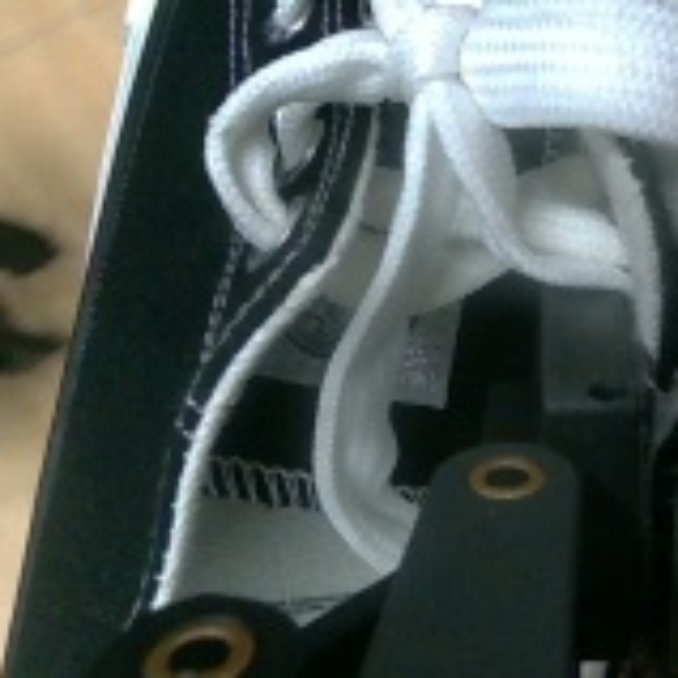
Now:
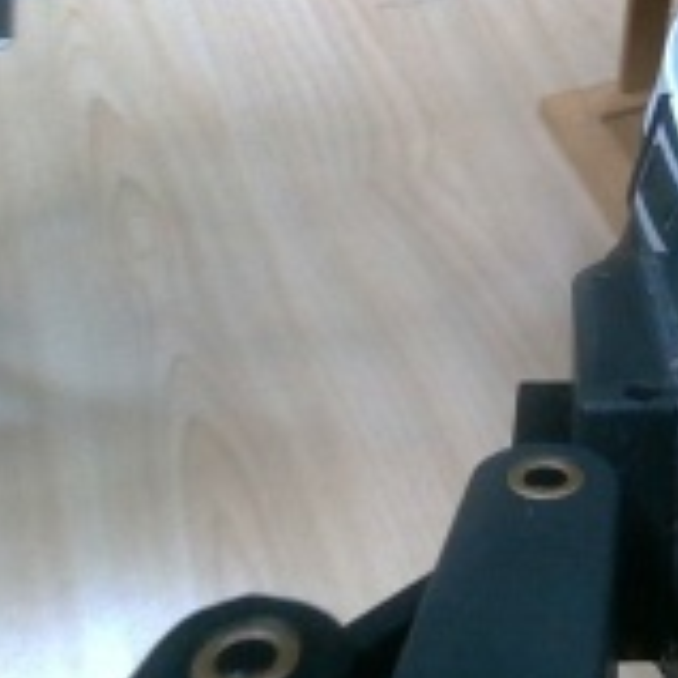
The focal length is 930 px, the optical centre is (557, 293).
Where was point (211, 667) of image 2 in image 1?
on the gripper
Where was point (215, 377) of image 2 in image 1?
out of view
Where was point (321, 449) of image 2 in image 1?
out of view
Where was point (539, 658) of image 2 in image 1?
on the gripper
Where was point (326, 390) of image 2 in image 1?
out of view
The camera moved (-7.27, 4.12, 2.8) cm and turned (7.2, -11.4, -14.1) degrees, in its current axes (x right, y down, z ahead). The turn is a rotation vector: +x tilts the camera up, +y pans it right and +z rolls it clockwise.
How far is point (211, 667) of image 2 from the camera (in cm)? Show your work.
Same point in image 1: it moves with the camera, so can't triangulate
Estimated depth ≈ 5.7 cm
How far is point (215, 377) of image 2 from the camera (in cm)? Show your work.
Same point in image 1: out of view, so can't triangulate
Estimated depth ≈ 33.7 cm
